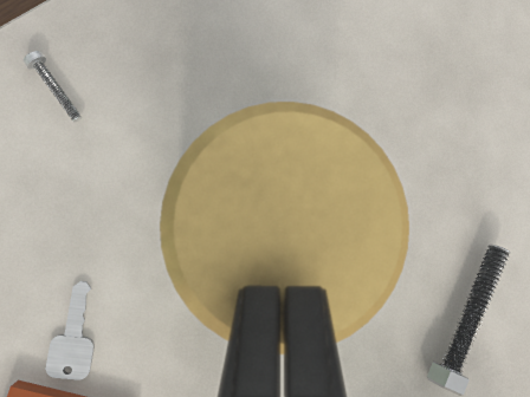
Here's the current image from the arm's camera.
1. Check whether the key lies right of the TCP.
no
2. Estimate depth: the key. (in cm)
22.9
3. Please say if the bolt at (469, 321) is on the left or right of the tool.
right
4. Please report the left/right offset of the bolt at (49, 79) from the gripper. (in cm)
left 10.8
5. From the fingertips, how far forward (along the gripper axis) is the can, in cm?
2.4
6. Report the distance the bolt at (49, 79) lies ahead of the fingertips along the gripper's heading. (in cm)
13.2
7. How much left-right adjustment before the fingers are lined up with the spot at pixel (227, 179), in cm?
left 1.5
